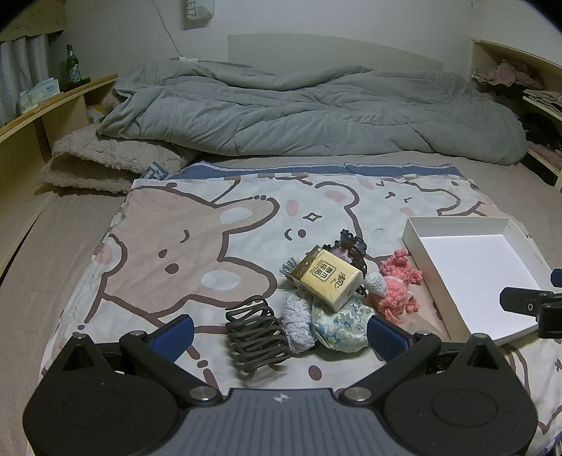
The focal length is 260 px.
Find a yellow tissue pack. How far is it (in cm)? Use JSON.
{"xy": [325, 274], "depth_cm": 30.6}
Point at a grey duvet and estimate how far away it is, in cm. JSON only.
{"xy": [231, 109], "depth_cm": 70.0}
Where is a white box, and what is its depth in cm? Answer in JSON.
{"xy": [469, 259], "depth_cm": 42.1}
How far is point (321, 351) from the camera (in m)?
0.308
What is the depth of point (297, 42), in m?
0.912
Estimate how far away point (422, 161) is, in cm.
74.7
